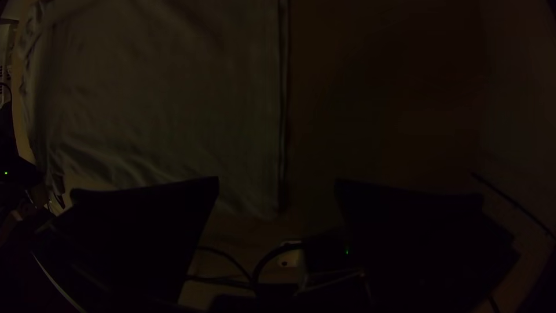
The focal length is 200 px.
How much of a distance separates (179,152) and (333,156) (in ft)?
0.513

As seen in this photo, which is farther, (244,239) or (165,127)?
(244,239)

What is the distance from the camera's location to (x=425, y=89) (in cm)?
17.4

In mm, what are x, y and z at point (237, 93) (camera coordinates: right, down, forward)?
(-35, -35, 173)

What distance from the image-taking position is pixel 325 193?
0.200m

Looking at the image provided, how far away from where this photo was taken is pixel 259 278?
0.240 meters

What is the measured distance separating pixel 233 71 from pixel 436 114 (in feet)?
0.762

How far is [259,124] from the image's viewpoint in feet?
0.593

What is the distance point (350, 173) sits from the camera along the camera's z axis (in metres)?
0.195

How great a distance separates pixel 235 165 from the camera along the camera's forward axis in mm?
191

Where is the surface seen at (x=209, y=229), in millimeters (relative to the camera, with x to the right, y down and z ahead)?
(-81, 118, 211)

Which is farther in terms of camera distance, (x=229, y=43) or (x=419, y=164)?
(x=419, y=164)

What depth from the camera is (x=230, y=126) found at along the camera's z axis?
0.592 ft

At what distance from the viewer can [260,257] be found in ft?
0.735

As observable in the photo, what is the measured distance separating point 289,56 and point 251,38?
38 millimetres

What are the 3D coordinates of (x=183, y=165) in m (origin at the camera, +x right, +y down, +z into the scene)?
(-0.098, 0.035, 0.190)

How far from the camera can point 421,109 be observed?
0.588ft

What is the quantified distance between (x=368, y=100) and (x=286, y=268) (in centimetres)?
24.1

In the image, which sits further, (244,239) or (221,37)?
(244,239)

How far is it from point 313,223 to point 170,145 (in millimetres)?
179

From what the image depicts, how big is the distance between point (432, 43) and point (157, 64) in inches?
11.83
